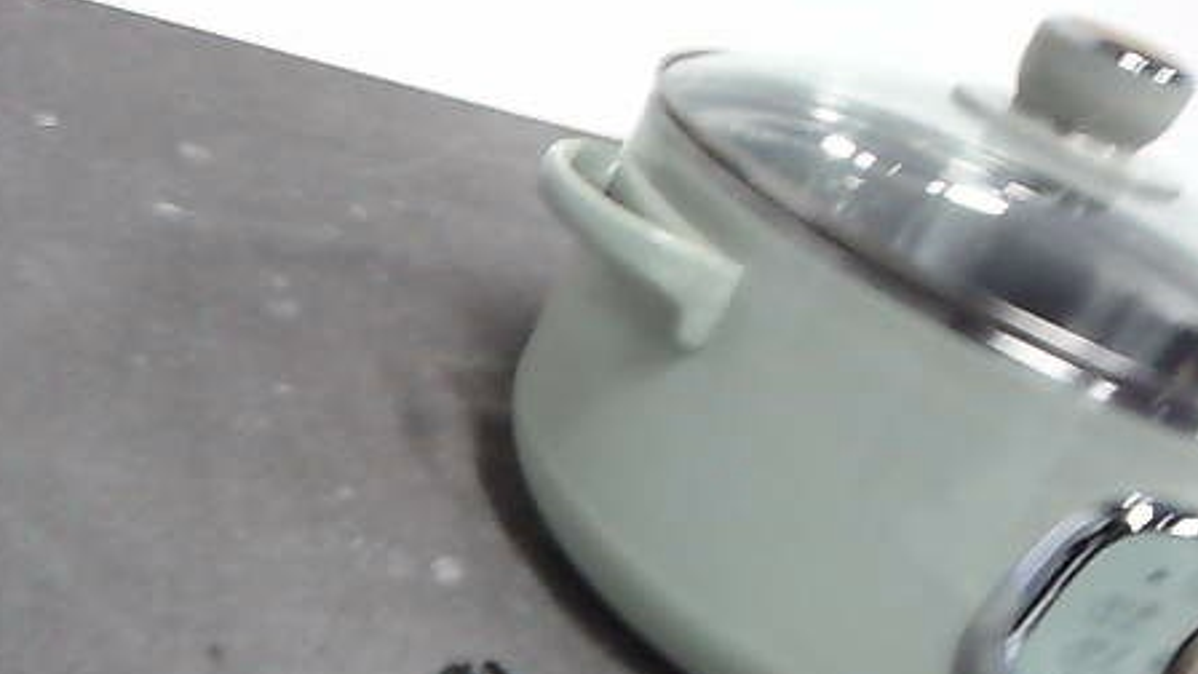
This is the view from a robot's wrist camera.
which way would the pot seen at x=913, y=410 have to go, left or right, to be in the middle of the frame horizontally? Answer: Left.
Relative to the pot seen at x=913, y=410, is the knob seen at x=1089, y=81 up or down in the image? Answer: Up.
